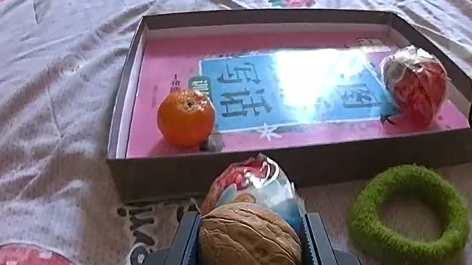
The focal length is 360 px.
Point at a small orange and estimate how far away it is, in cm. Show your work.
Pixel: (184, 115)
Endpoints: (157, 115), (214, 121)
Span in pixels = sqrt((214 - 157)**2 + (121 - 115)**2) = 57 px
Actual span ~ 3.9 cm
Distance from the camera = focal length * actual span / span in pixels = 360 * 3.9 / 57 = 24.6 cm
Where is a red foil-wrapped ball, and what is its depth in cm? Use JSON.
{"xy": [414, 76], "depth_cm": 26.2}
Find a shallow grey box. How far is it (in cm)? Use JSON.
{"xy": [178, 176], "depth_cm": 21.0}
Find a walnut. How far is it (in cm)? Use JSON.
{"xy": [249, 249], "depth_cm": 10.1}
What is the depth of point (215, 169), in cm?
21.2
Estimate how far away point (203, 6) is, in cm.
45.4
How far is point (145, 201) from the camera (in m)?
0.217
